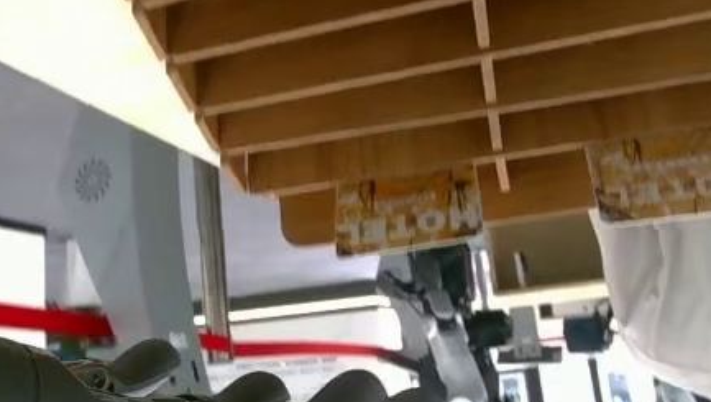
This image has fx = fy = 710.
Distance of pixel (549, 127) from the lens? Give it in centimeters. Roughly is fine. 27 cm
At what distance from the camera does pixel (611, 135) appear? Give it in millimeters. 272 mm
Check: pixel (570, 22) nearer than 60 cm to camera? yes
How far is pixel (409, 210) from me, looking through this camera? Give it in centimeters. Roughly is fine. 28 cm
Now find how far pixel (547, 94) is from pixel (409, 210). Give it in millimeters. 69 mm
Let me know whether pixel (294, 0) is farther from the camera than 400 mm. no
